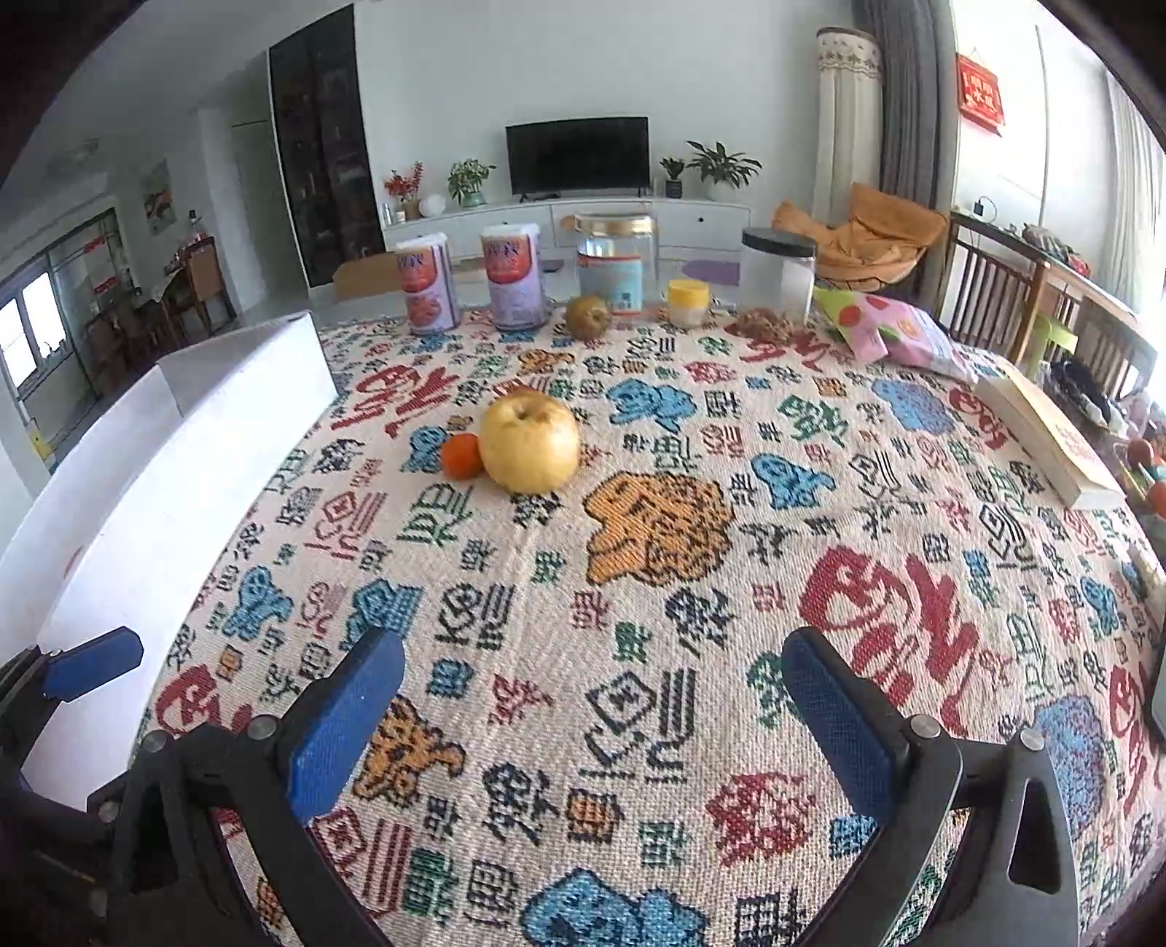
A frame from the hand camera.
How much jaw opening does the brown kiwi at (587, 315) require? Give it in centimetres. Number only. 4.8
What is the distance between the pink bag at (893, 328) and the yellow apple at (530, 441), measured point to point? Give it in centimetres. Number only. 40.8
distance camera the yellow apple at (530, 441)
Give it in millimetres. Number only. 255
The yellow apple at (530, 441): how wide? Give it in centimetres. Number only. 6.2
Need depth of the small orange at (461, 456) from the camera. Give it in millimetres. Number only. 290
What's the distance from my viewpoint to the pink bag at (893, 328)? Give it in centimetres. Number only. 37.3
